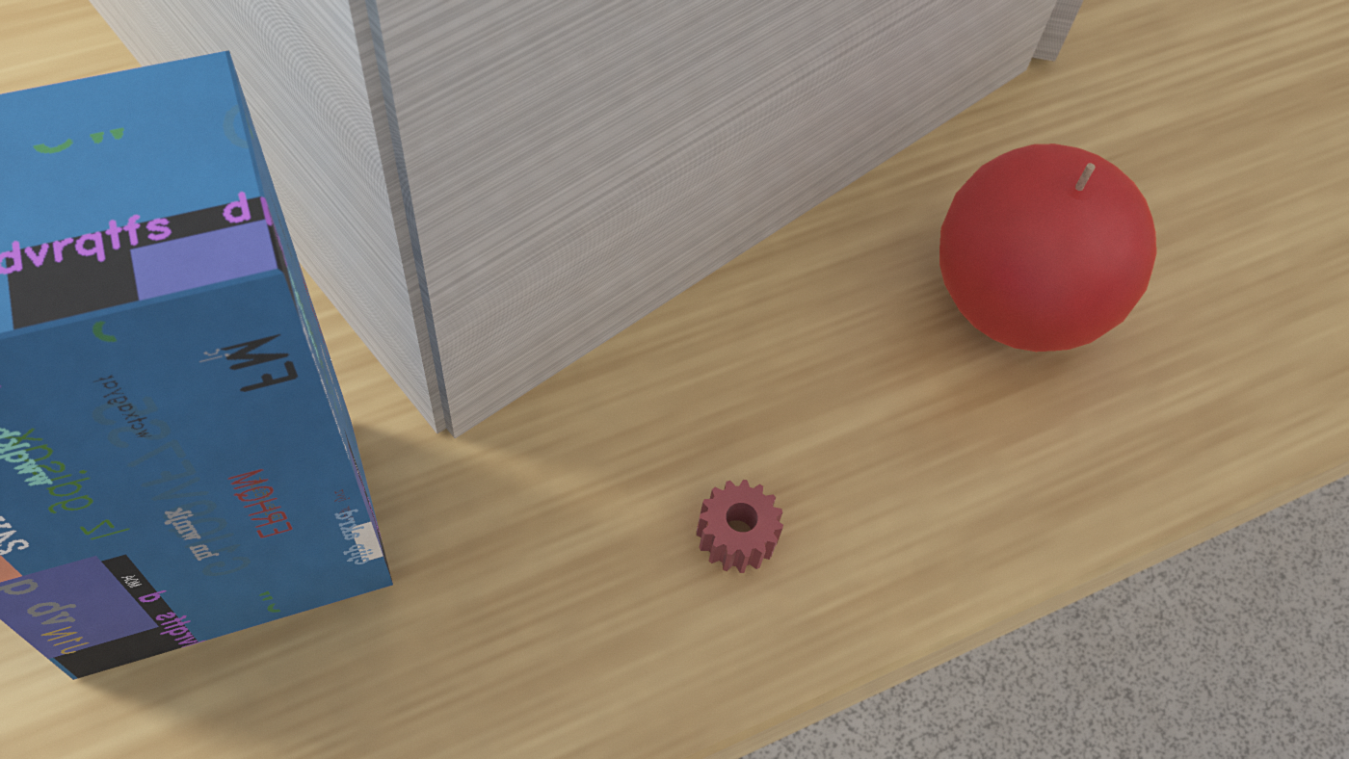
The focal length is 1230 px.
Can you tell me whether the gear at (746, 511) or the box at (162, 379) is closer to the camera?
the box
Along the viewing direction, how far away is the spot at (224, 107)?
9.7 in
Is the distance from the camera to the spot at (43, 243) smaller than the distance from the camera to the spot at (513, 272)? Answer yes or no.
yes
